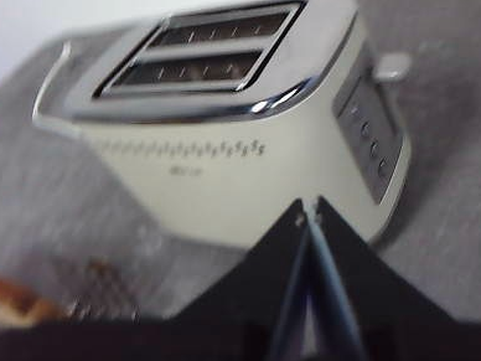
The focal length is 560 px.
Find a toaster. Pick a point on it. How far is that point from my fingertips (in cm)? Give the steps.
Where the fingertips would meet: pixel (314, 239), depth ≈ 12.3 cm
Toaster: pixel (227, 113), depth ≈ 36.5 cm
Forward = object depth - fingertip depth = 36.5 - 12.3 = 24.2 cm
Right of the fingertips ≈ -5.5 cm
Down from the fingertips ≈ -2.4 cm
Distance = √(forward² + right² + down²) = √(24.2² + (-5.5)² + (-2.4)²) = 24.9 cm
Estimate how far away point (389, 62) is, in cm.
41.5
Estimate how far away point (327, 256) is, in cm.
10.0
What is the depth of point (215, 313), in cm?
8.0
